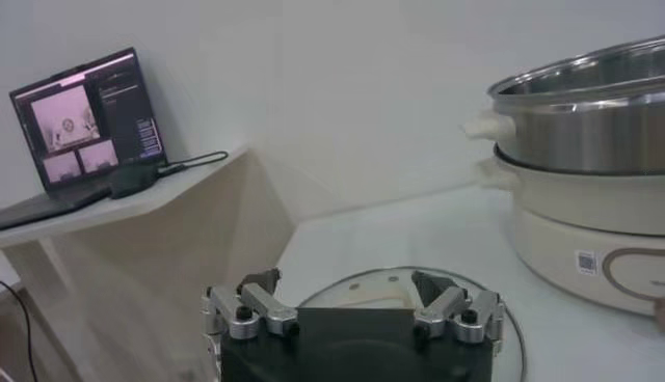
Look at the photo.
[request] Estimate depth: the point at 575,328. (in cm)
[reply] 33.3 cm
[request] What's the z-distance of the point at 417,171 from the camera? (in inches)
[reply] 28.7 in
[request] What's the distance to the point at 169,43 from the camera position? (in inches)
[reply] 28.1 in
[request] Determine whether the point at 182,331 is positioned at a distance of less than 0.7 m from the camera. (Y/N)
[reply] N
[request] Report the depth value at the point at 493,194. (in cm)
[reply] 64.2 cm
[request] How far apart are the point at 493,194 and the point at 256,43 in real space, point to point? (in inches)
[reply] 21.8 in
